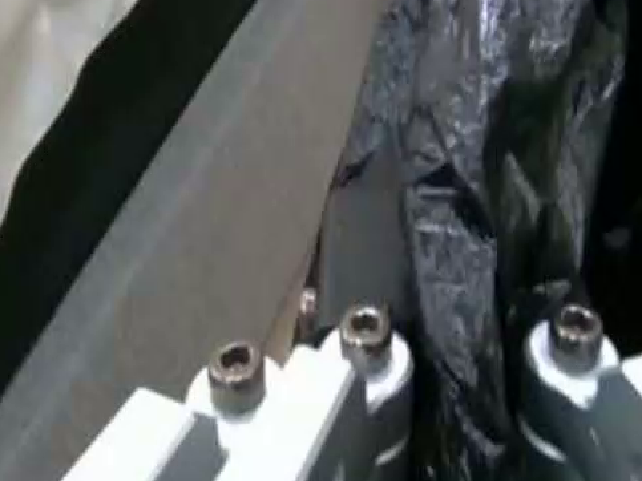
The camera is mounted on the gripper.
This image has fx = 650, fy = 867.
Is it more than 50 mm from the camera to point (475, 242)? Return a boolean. True
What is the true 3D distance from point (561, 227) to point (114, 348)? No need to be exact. About 388 mm
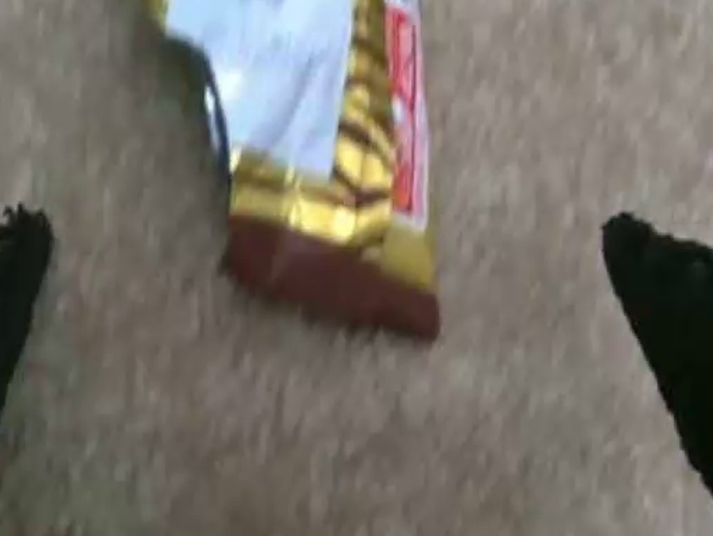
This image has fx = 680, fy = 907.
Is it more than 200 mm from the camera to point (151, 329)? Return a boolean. False
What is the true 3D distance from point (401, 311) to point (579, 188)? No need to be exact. About 57 mm
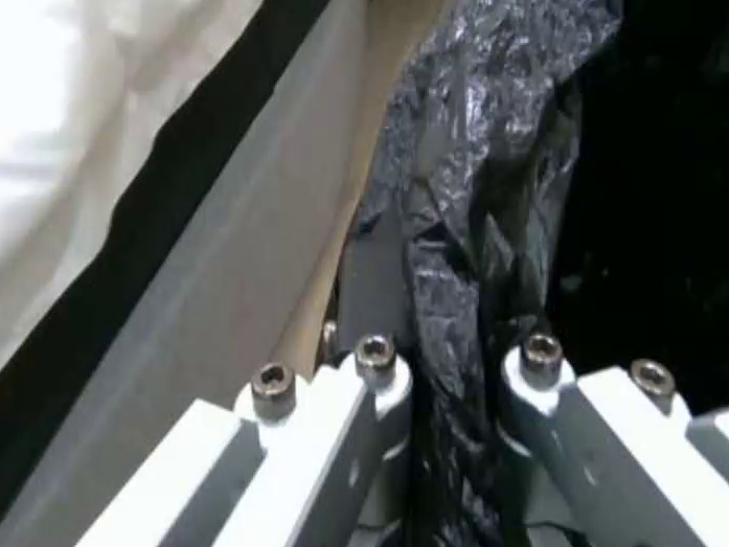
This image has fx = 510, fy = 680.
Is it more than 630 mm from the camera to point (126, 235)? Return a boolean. False
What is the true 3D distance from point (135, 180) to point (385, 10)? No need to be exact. About 938 mm
